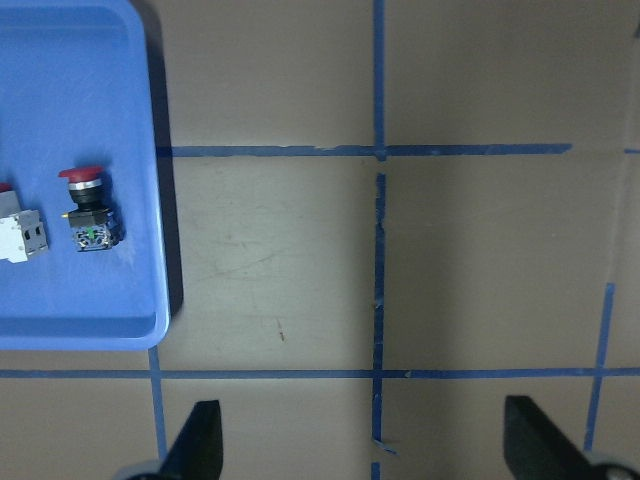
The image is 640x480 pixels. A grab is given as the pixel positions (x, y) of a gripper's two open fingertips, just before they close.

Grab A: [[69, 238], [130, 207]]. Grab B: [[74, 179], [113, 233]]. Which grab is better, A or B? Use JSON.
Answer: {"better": "A", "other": "too_narrow"}

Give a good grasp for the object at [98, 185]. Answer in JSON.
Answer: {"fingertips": [[63, 211], [125, 203]]}

